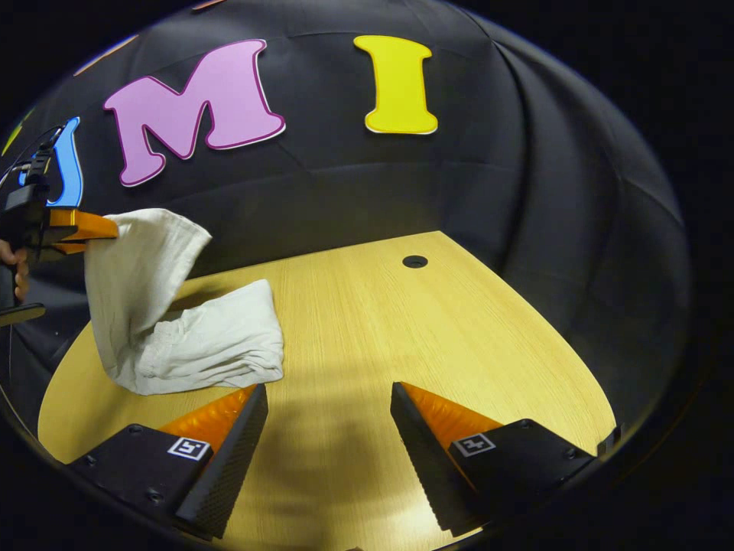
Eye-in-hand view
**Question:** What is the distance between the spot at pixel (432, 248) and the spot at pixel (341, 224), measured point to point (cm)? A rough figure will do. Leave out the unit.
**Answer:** 22

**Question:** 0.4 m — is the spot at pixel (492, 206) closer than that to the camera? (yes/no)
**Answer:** no

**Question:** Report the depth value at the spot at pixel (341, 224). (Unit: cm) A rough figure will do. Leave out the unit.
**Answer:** 56

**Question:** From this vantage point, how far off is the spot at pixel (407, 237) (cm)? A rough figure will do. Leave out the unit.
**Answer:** 63

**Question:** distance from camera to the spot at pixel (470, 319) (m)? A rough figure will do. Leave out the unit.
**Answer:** 0.35

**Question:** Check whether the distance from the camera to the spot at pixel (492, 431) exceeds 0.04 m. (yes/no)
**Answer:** yes

